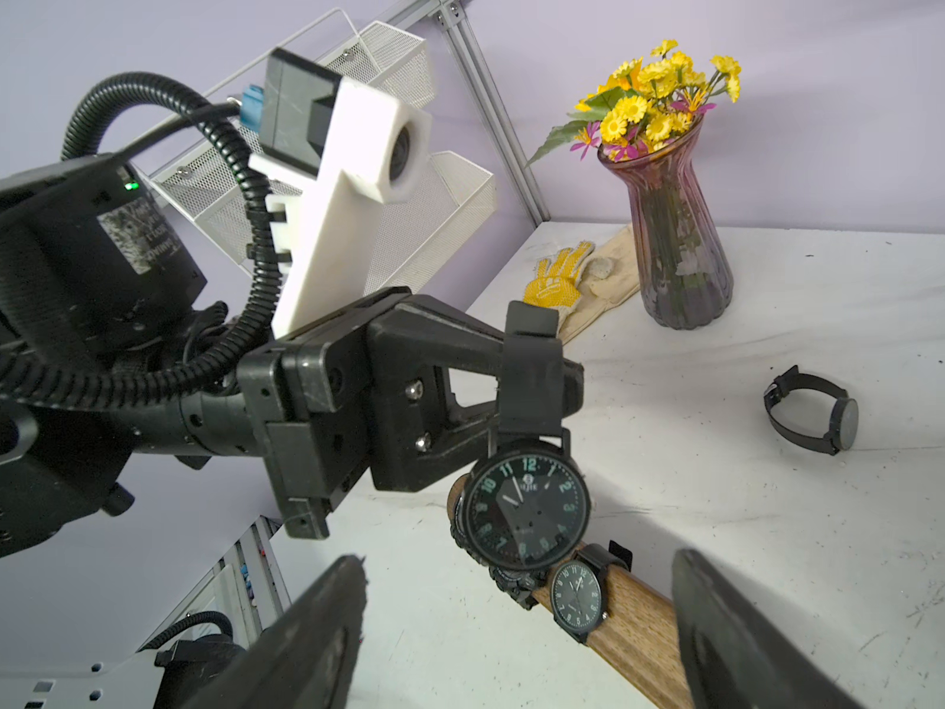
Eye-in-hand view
Question: How far to go forward till I'm level with the watch near (794,380)? Answer in centimeters. A rough figure will do. Leave out the unit.
Answer: 26

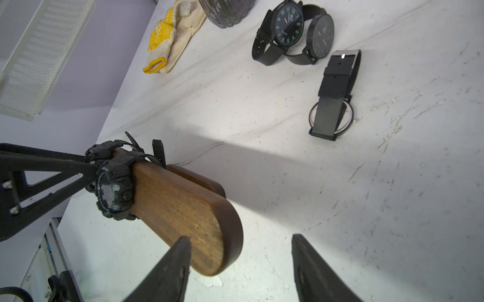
Question: How far to go forward till I'm level with the black watch near (320,37)? Answer in centimeters. A rough figure will do. Leave out the unit.
Answer: 15

